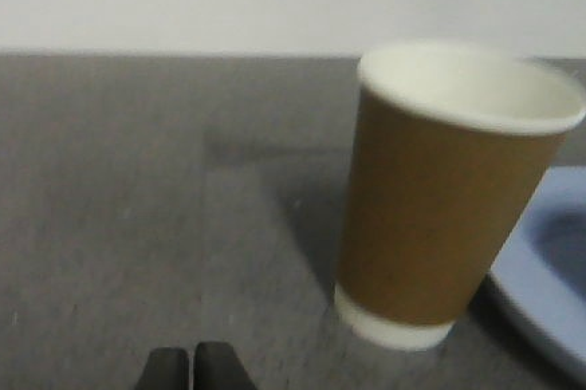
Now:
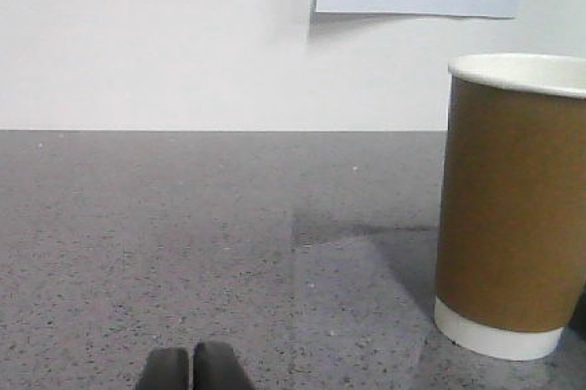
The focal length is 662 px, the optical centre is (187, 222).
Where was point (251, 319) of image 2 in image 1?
[149, 305]
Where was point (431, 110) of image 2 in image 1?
[347, 37]
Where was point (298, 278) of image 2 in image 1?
[199, 250]
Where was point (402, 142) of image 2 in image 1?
[313, 74]
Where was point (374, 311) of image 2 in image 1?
[275, 291]
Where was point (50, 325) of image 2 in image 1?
out of view
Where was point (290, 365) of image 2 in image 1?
hidden
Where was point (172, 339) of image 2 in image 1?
[63, 335]
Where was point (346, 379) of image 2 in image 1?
hidden
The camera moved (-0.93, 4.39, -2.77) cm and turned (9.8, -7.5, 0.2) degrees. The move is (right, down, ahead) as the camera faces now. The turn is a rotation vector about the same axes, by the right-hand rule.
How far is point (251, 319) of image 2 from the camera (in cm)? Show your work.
Match in image 1: (149, 305)
Lens distortion: small
Corrected for the turn = (149, 305) rotated by (-9.8, 7.5, -0.2) degrees = (237, 424)
Disparity in y = 424 - 319 = 105 px
Pixels from centre = 424 - 222 = 202 px
Depth = (focal length * move down - pixels from centre * move ahead) / disparity = (662 * 4.39 - 202 * (-2.77)) / 105 = (2906.18 - (-559.54)) / 105 = 3465.72 / 105 = 33.0 cm
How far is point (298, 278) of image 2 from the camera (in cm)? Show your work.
Match in image 1: (199, 250)
Lens distortion: small
Corrected for the turn = (199, 250) rotated by (-9.8, 7.5, -0.2) degrees = (288, 366)
Disparity in y = 366 - 278 = 88 px
Pixels from centre = 366 - 222 = 144 px
Depth = (focal length * move down - pixels from centre * move ahead) / disparity = (662 * 4.39 - 144 * (-2.77)) / 88 = (2906.18 - (-398.88)) / 88 = 3305.06 / 88 = 37.6 cm
